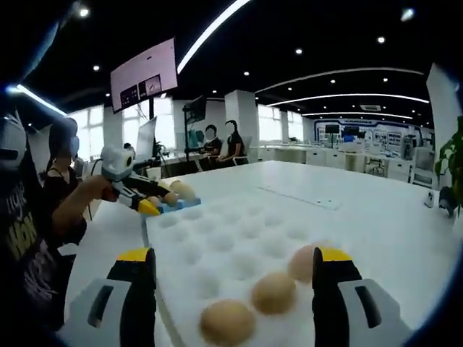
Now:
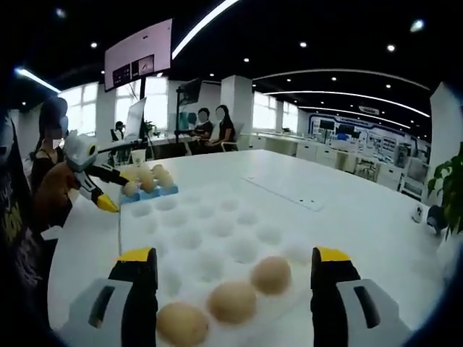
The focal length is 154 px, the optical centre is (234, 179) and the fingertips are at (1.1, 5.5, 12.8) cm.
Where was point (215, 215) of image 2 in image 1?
[242, 221]
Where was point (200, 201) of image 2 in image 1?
[224, 209]
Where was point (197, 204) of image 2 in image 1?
[222, 213]
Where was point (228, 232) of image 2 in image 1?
[257, 234]
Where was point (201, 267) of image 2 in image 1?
[237, 267]
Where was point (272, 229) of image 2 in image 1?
[297, 228]
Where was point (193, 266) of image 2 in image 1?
[229, 267]
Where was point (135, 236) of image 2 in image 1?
[165, 244]
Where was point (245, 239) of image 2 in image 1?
[274, 239]
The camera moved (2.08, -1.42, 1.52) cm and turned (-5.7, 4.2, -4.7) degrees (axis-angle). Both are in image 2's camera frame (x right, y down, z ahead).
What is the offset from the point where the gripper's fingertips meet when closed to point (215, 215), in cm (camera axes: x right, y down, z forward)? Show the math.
In image 1: (242, 221)
Lens distortion: small
Without the rotation = (242, 221) rotated by (5.7, -4.2, 4.7) degrees = (228, 205)
Shift in x = 228 - 215 = 13 px
Pixels from centre = 228 - 234 = -6 px
Depth = (focal length · move right - pixels from centre · move ahead) / shift = (154 · 2.08 - (-6) · 1.52) / 13 = (320.32 - (-9.12)) / 13 = 329.44 / 13 = 25.3 cm
Right of the camera ≈ -3.1 cm
Down from the camera ≈ 6.2 cm
Offset = (right, down, depth) - fingertips = (-3.1, 6.2, 25.3) - (1.1, 5.5, 12.8) = (-4.2, 0.7, 12.5) cm
If I closed now, would that point be between the fingertips? no
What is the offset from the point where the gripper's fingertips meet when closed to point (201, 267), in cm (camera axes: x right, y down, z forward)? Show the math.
In image 1: (237, 267)
Lens distortion: too large to triangulate
Depth ≈ 14.7 cm
Right of the camera ≈ -3.6 cm
Down from the camera ≈ 9.8 cm
Offset = (right, down, depth) - fingertips = (-3.6, 9.8, 14.7) - (1.1, 5.5, 12.8) = (-4.7, 4.3, 1.9) cm
If I closed now, would that point be between the fingertips? no
